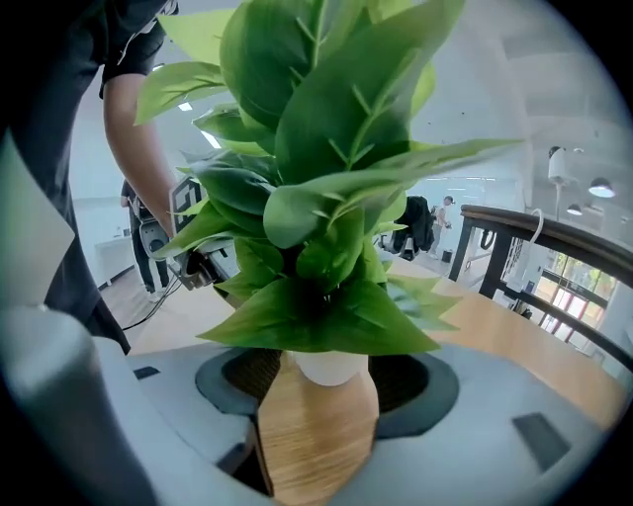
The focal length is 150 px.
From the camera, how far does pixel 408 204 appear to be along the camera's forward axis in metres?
1.474

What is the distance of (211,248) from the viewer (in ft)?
0.440

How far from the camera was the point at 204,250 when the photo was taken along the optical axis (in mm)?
129

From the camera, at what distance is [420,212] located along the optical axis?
4.795ft

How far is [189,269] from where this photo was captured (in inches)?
5.50
